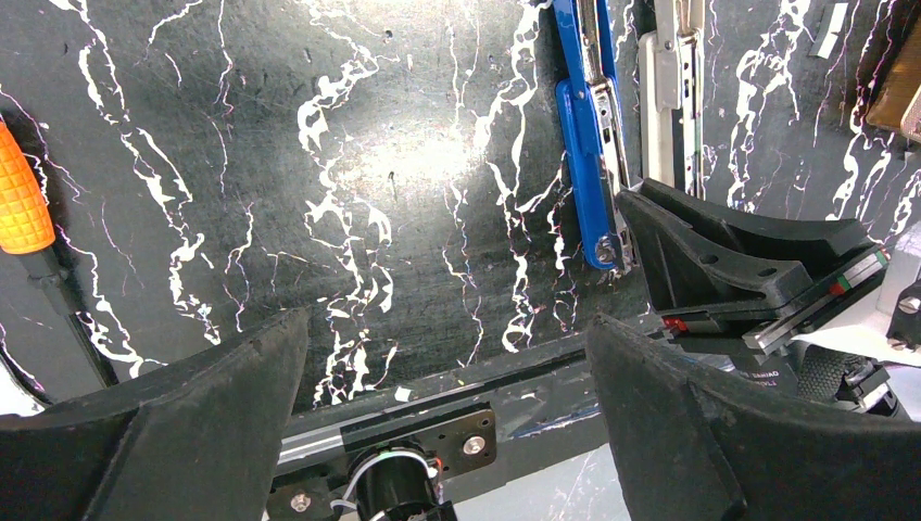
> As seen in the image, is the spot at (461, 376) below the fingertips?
Yes.
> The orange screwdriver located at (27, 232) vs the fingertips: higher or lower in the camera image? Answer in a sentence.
In the camera image, the orange screwdriver located at (27, 232) appears higher than the fingertips.
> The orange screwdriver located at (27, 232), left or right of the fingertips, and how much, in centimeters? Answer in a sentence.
Seen from the wrist camera, the orange screwdriver located at (27, 232) is offset from the fingertips by 20.6 centimeters to the left.
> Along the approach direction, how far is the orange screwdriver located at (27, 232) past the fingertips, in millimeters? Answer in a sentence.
Ignoring sideways offset, the orange screwdriver located at (27, 232) is ahead of the fingertips along the gripper's pointing direction by 75 millimeters.
